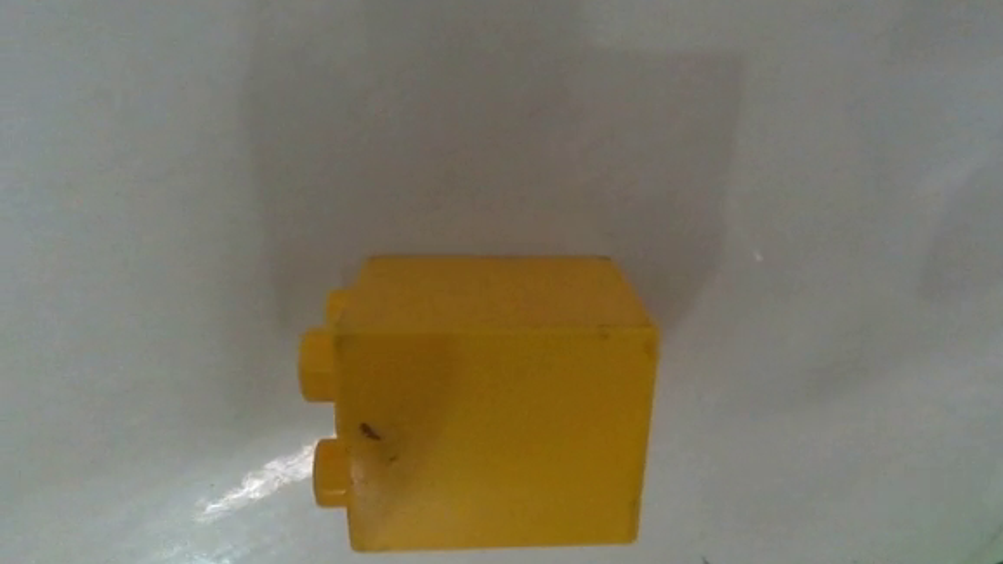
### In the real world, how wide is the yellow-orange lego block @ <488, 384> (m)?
0.037 m

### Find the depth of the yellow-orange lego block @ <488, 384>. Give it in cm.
7.9 cm

